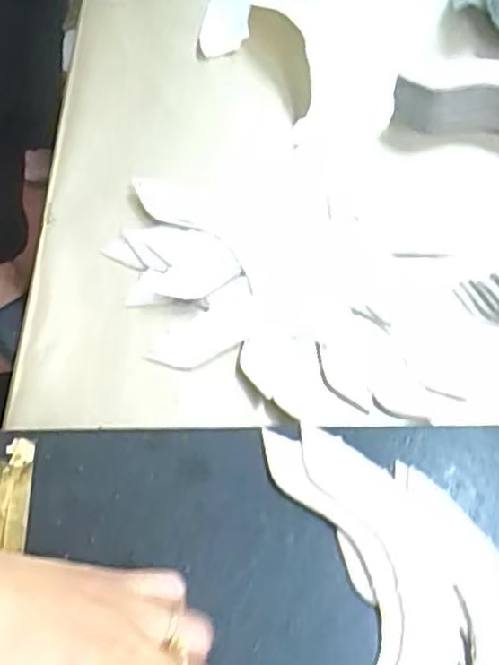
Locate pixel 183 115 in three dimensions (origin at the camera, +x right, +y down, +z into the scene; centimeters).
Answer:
(-4.6, -15.3, 49.4)

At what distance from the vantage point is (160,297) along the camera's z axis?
42.4cm

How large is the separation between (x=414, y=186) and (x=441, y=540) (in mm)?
239

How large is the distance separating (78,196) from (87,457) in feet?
0.60

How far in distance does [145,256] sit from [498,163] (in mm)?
247

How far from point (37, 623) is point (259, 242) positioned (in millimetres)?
247

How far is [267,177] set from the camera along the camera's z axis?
457 mm

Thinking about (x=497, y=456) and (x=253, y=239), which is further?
(x=253, y=239)

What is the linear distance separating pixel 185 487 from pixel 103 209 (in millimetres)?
194

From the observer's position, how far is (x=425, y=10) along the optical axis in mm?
546

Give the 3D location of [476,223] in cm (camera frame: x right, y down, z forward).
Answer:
(14.7, -7.1, 46.3)

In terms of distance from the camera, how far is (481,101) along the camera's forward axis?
46.8 centimetres

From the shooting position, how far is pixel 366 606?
34.3 cm

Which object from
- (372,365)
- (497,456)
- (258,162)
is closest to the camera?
(497,456)

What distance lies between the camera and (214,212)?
0.45 m

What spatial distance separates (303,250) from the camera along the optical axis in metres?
0.44

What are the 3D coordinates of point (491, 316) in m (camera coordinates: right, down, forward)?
(0.146, -0.010, 0.433)

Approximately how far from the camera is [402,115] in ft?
1.60

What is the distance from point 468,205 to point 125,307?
234mm

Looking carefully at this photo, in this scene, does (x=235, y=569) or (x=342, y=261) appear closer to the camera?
(x=235, y=569)

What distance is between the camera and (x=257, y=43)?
0.50 metres

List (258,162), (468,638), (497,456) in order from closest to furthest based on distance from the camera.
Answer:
(468,638)
(497,456)
(258,162)

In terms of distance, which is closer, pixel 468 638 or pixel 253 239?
pixel 468 638
